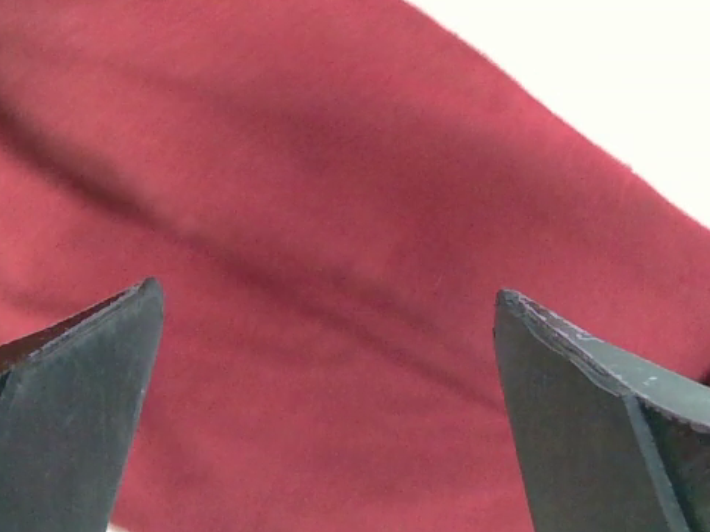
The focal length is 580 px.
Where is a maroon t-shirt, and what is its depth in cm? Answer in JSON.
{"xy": [140, 80], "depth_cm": 19.3}
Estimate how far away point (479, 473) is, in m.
0.273
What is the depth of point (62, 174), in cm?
19.7
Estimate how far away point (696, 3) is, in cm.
22.6
